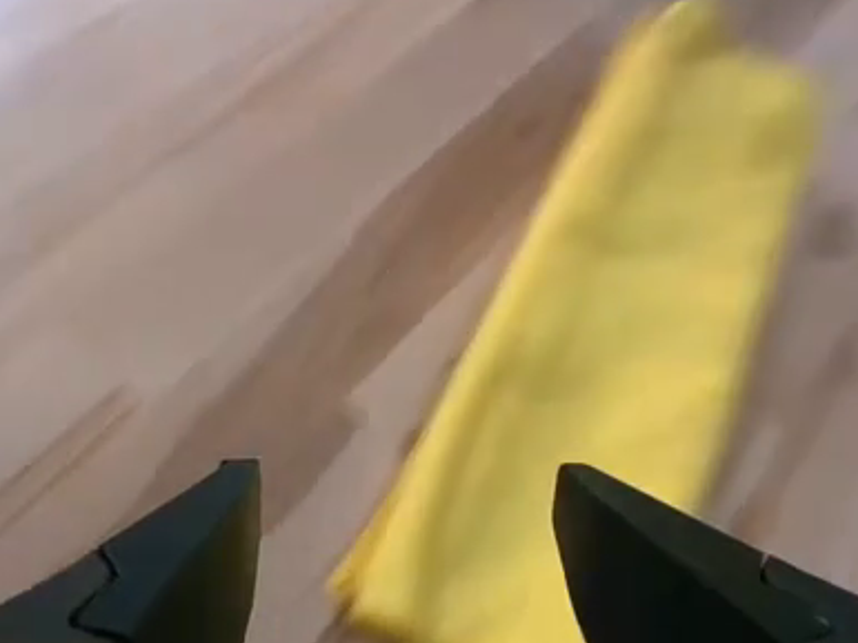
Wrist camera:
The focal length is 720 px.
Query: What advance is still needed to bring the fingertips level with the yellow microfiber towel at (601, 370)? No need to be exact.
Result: Roughly 6 in.
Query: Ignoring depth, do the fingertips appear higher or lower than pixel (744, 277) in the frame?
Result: Lower.
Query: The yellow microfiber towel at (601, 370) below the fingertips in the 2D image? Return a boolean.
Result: False.
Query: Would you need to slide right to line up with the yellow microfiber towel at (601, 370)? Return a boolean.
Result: true
